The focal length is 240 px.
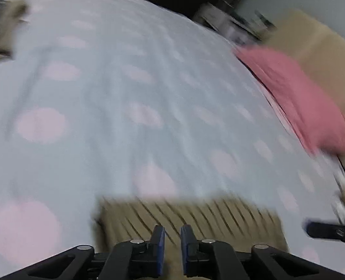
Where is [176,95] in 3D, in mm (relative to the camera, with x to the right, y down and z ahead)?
(8, -89, 478)

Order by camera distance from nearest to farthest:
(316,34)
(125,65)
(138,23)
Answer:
(125,65)
(138,23)
(316,34)

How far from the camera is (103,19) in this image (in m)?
0.594

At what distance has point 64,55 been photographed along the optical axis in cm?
38.8

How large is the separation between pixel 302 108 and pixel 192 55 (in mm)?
428

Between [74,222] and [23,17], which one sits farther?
[23,17]

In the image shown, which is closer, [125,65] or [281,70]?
[125,65]

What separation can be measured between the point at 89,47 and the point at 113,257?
18.01 inches

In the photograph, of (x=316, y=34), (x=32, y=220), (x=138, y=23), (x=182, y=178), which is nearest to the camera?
(x=32, y=220)

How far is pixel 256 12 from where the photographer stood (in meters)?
1.716

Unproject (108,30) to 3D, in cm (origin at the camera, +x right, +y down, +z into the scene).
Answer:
(-16.0, -28.3, 55.8)

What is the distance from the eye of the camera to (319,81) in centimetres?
105.6

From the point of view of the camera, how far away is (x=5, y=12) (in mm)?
302

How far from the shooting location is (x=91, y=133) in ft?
0.974

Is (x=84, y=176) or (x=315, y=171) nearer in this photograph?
(x=84, y=176)

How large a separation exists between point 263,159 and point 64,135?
38.8 cm

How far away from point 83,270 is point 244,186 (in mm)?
346

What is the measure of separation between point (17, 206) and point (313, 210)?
0.539 meters

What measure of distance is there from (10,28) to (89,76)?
0.586 feet

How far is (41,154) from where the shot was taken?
9.31 inches

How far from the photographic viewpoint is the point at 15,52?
328mm

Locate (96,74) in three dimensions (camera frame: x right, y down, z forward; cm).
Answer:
(-12.8, -11.5, 39.3)

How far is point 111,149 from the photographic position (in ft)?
0.968
